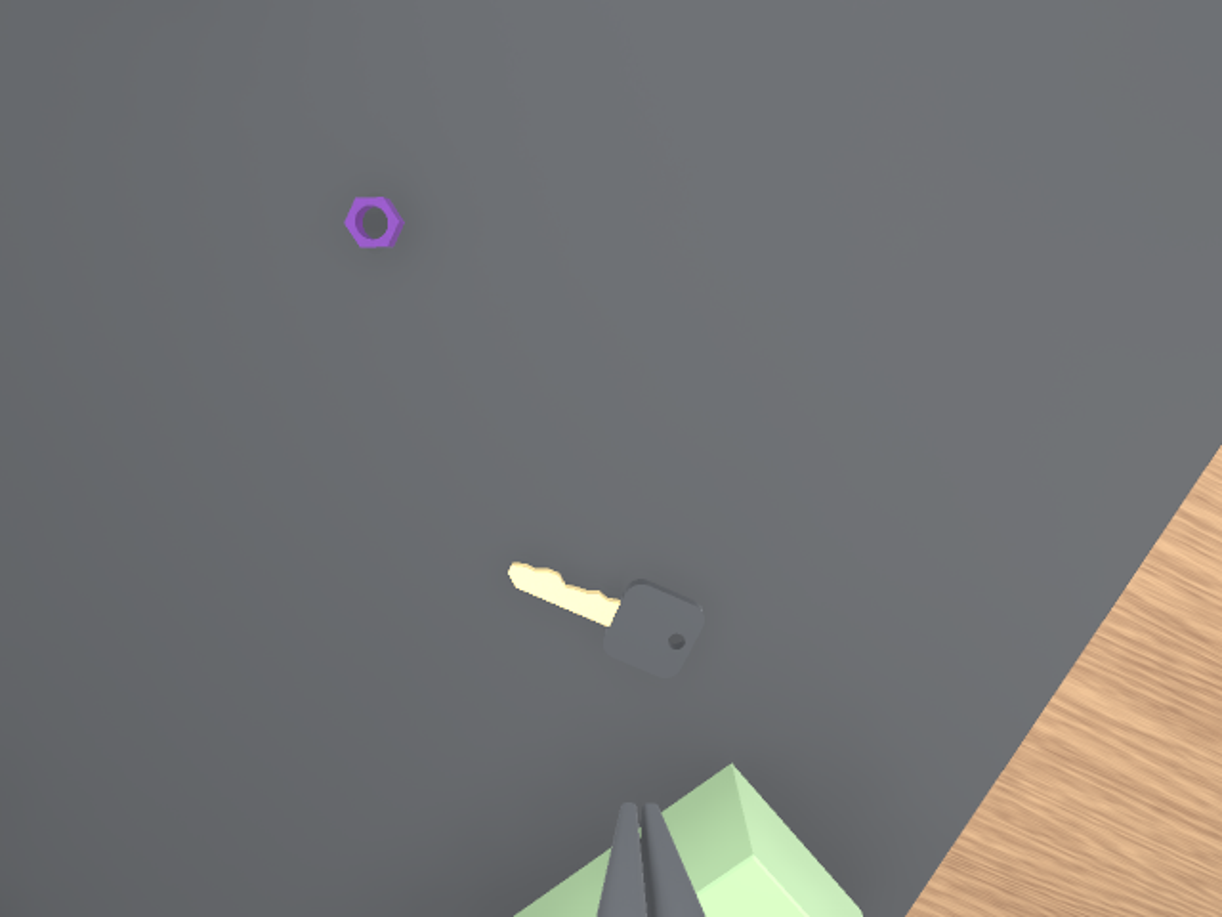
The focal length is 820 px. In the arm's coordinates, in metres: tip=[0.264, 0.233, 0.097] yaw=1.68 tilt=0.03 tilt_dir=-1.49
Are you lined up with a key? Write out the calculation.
Key: pixel (627, 618)
Where the gripper would land: (628, 637)
Gap right in the picture ≈ 0.000 m
Gap up in the picture ≈ 0.005 m
Picture right, in the arm's axes = (cos(yaw), sin(yaw)) = (cos(1.68), sin(1.68)) = (-0.109, 0.994)
Picture up, in the arm's axes = (-sin(yaw), cos(yaw)) = (-0.994, -0.109)
Move = gap right × picture right + gap up × picture up = 0.000 × (-0.109, 0.994) + 0.005 × (-0.994, -0.109) = (-0.005, -0.001) m
Target = tip + move = (0.264, 0.233) + (-0.005, -0.001) = (0.259, 0.232) m
Length of the move = √((-0.005)² + (-0.001)²) = 0.005 m
Lined up (within 0.02 m)? 0.005 < 0.02, so yes
